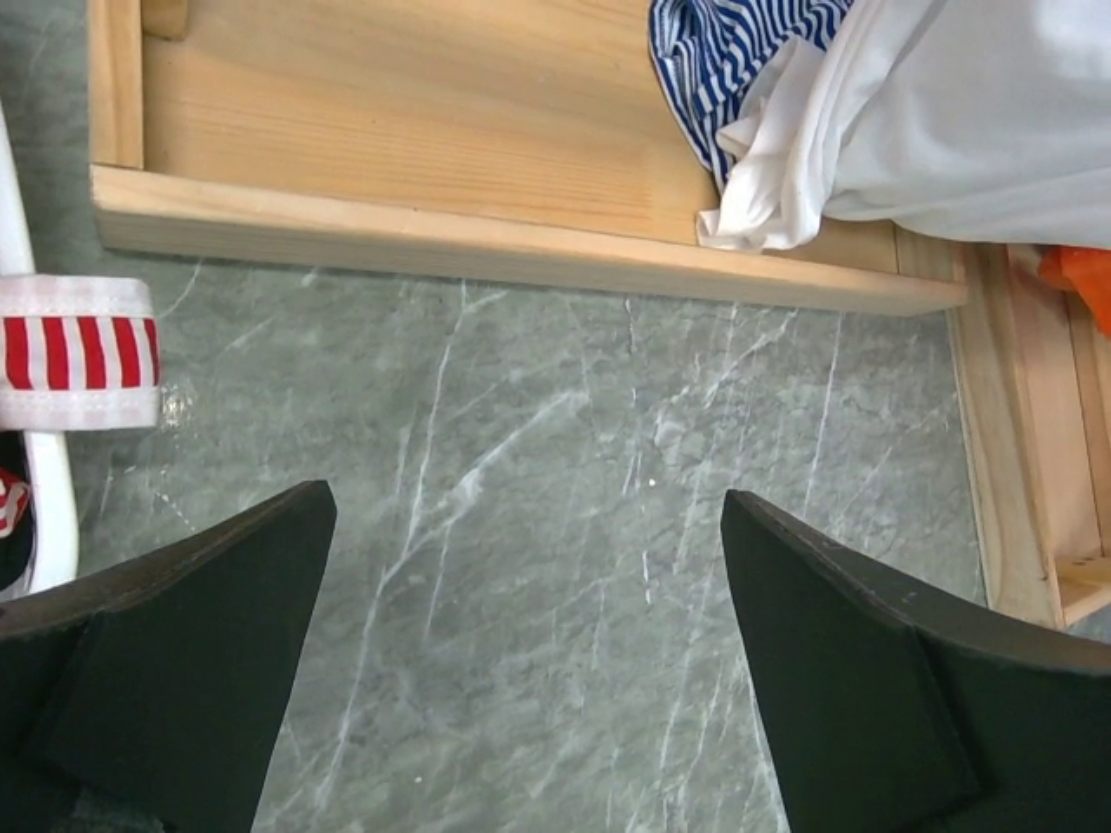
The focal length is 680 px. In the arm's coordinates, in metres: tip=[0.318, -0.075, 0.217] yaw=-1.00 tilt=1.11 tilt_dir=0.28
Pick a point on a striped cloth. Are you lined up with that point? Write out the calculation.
Striped cloth: pixel (78, 337)
Where the gripper would land if lowered vertically: (327, 510)
Gap right in the image ≈ -0.095 m
Gap up in the image ≈ 0.047 m
Image right, in the arm's axes = (cos(yaw), sin(yaw)) = (cos(-1.00), sin(-1.00)) = (0.540, -0.841)
Image up, in the arm's axes = (-sin(yaw), cos(yaw)) = (0.841, 0.540)
Move = gap right × image right + gap up × image up = -0.095 × (0.540, -0.841) + 0.047 × (0.841, 0.540) = (-0.012, 0.105) m
Goal = tip + move = (0.318, -0.075) + (-0.012, 0.105) = (0.306, 0.030) m
Distance to move = √((-0.012)² + 0.105²) = 0.106 m
Lined up (within 0.02 m)? 0.106 ≥ 0.02, so no
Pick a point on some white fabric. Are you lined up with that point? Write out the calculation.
White fabric: pixel (950, 117)
Where the gripper would land if lowered vertically: (327, 510)
Gap right in the image ≈ 0.254 m
Gap up in the image ≈ 0.197 m
Image right, in the arm's axes = (cos(yaw), sin(yaw)) = (cos(-1.00), sin(-1.00)) = (0.540, -0.841)
Image up, in the arm's axes = (-sin(yaw), cos(yaw)) = (0.841, 0.540)
Move = gap right × image right + gap up × image up = 0.254 × (0.540, -0.841) + 0.197 × (0.841, 0.540) = (0.303, -0.107) m
Goal = tip + move = (0.318, -0.075) + (0.303, -0.107) = (0.621, -0.182) m
Distance to move = √(0.303² + (-0.107)²) = 0.321 m
Lined up (within 0.02 m)? 0.321 ≥ 0.02, so no
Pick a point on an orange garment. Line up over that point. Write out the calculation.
Orange garment: pixel (1078, 269)
Where the gripper would land if lowered vertically: (327, 510)
Gap right in the image ≈ 0.402 m
Gap up in the image ≈ 0.152 m
Image right, in the arm's axes = (cos(yaw), sin(yaw)) = (cos(-1.00), sin(-1.00)) = (0.540, -0.841)
Image up, in the arm's axes = (-sin(yaw), cos(yaw)) = (0.841, 0.540)
Move = gap right × image right + gap up × image up = 0.402 × (0.540, -0.841) + 0.152 × (0.841, 0.540) = (0.345, -0.256) m
Goal = tip + move = (0.318, -0.075) + (0.345, -0.256) = (0.663, -0.331) m
Distance to move = √(0.345² + (-0.256)²) = 0.430 m
Lined up before moving (within 0.02 m)? 0.430 ≥ 0.02, so no
